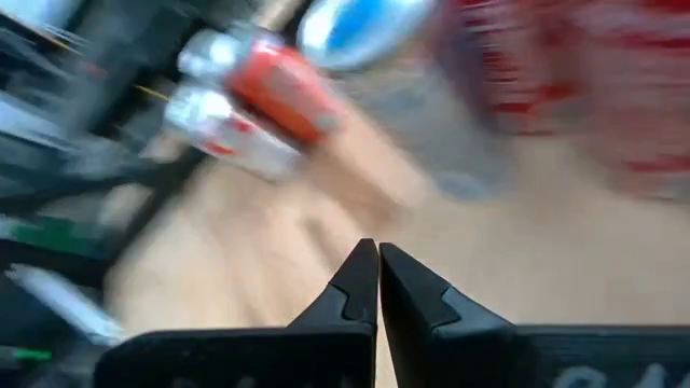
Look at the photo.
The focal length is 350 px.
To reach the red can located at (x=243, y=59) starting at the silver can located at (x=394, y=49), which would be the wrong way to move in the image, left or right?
right
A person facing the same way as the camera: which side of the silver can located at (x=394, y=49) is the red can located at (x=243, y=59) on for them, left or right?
left
